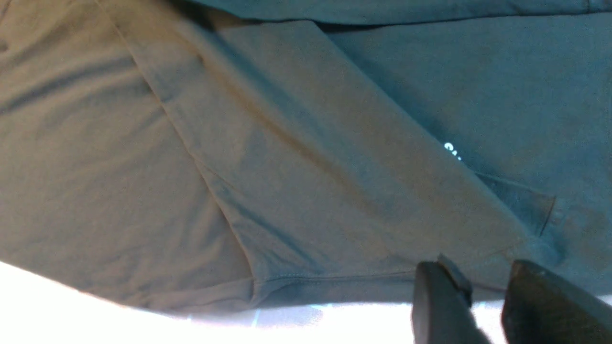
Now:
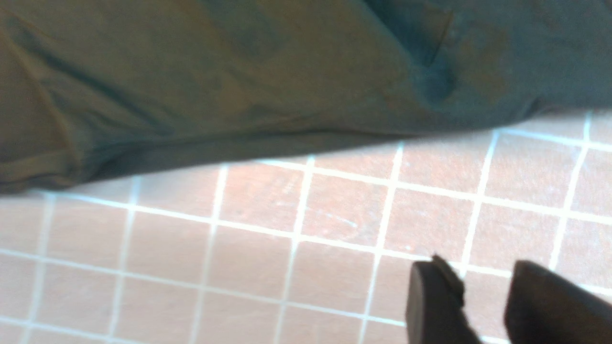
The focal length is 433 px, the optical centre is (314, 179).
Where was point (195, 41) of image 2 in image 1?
[349, 205]
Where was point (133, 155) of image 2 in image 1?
[292, 286]
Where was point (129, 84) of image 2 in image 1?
[297, 232]
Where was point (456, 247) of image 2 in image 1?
out of view
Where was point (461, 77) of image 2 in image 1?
[567, 248]
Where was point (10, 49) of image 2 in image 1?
[216, 201]
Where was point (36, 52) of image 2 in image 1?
[234, 204]
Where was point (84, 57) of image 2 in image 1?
[268, 210]
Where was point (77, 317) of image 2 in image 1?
out of view
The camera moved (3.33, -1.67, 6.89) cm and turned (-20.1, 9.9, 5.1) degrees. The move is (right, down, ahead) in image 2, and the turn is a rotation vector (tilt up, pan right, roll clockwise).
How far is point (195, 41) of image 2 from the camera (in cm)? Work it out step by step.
Match in image 1: (349, 205)
Lens distortion: small
Without the rotation = (349, 205) rotated by (20.1, -9.9, -5.1) degrees = (268, 49)
Parallax in x = 268 - 195 = 73 px
Pixels from centre = 268 - 314 = -46 px
Depth = (focal length * move right - pixels from centre * move ahead) / parallax = (433 * 3.33 - (-46) * 6.89) / 73 = (1441.89 - (-316.94)) / 73 = 1758.83 / 73 = 24.1 cm
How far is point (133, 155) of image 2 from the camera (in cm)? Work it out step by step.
Match in image 1: (292, 286)
Lens distortion: small
Without the rotation = (292, 286) rotated by (20.1, -9.9, -5.1) degrees = (219, 137)
Parallax in x = 219 - 133 = 86 px
Pixels from centre = 219 - 314 = -95 px
Depth = (focal length * move right - pixels from centre * move ahead) / parallax = (433 * 3.33 - (-95) * 6.89) / 86 = (1441.89 - (-654.55)) / 86 = 2096.44 / 86 = 24.4 cm
